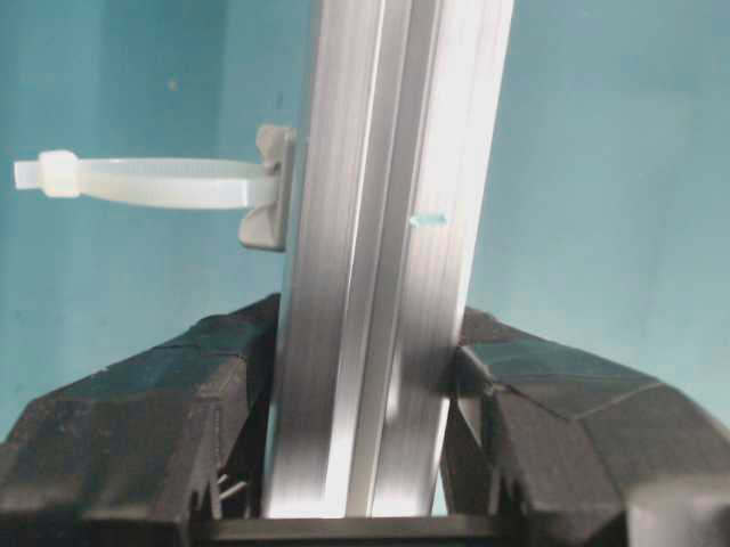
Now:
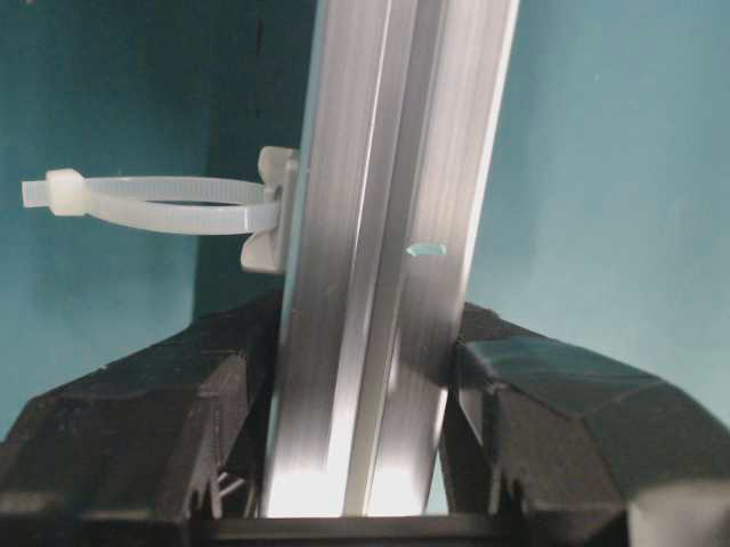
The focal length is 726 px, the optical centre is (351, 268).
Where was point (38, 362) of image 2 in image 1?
[183, 279]
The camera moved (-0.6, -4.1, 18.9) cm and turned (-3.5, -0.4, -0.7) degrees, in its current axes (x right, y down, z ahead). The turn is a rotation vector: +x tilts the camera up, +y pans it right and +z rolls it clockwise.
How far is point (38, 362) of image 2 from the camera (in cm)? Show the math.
In image 1: (183, 279)
Lens distortion: small
Corrected for the turn = (183, 279) rotated by (3.5, 0.4, 0.7) degrees = (188, 233)
Parallax in x = 188 − 38 = 150 px
Pixels from centre = 188 − 351 = -163 px
Depth = (focal length × move right − pixels from centre × move ahead) ÷ parallax = (726 × (-0.6) − (-163) × 18.9) ÷ 150 = (-435.6 − (-3080.7)) ÷ 150 = 2645.1 ÷ 150 = 17.6 cm
